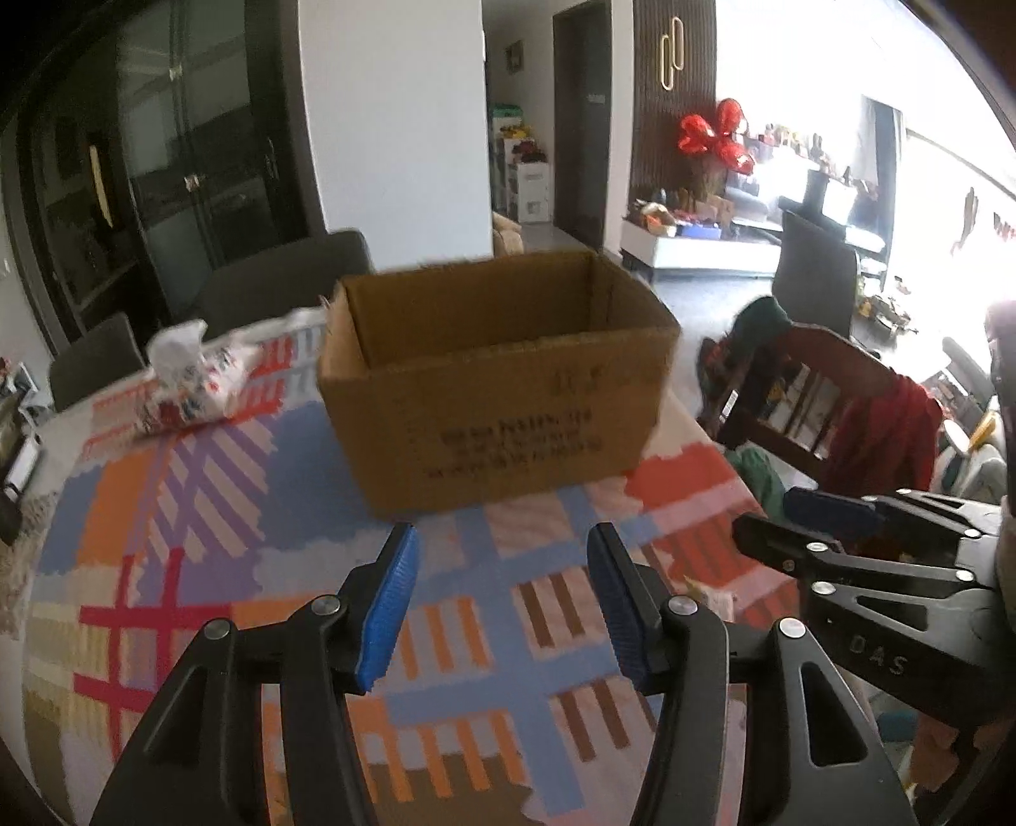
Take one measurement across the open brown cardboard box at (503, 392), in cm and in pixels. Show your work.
Real span: about 20.5 cm
Edge pixels: (484, 259), (519, 497)
Span in pixels = sqrt((519 - 484)^2 + (497 - 259)^2) = 241 px
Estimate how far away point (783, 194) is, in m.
2.164
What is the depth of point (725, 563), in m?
0.266
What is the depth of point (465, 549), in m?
0.290
